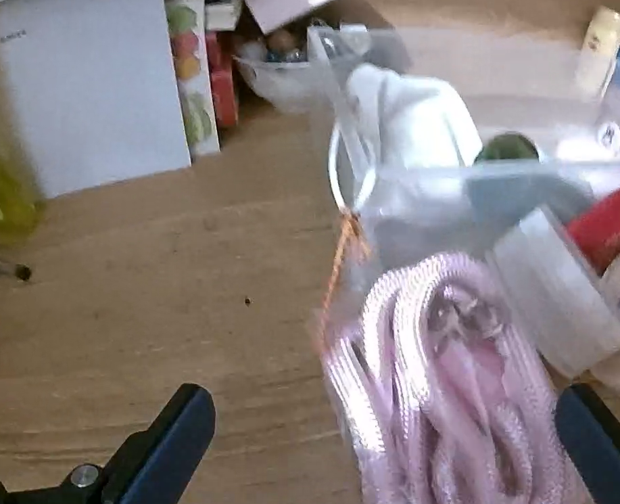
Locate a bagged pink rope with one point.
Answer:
(447, 435)

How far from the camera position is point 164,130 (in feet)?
0.826

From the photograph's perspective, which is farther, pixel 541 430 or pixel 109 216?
pixel 109 216

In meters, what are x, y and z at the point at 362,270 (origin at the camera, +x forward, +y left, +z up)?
(0.161, -0.020, -0.007)

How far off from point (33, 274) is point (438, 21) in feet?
1.271

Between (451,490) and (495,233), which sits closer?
(451,490)

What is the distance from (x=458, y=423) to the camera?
0.116 metres

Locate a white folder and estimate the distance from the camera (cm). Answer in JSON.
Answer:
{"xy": [96, 56], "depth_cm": 20.6}

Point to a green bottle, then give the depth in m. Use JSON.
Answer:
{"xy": [508, 147], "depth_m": 0.170}

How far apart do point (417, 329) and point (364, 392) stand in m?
0.028

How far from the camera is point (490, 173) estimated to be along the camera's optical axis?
0.429 ft

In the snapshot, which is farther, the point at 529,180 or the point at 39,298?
the point at 39,298

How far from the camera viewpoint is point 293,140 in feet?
0.943

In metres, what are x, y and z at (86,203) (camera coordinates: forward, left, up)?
(0.255, 0.155, 0.034)

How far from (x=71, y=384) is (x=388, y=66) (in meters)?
0.259

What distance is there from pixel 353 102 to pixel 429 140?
0.040 meters

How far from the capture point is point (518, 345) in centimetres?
12.4

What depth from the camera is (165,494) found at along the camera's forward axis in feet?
0.247

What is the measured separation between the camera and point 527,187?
0.453 feet

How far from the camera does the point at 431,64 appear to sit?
0.254m
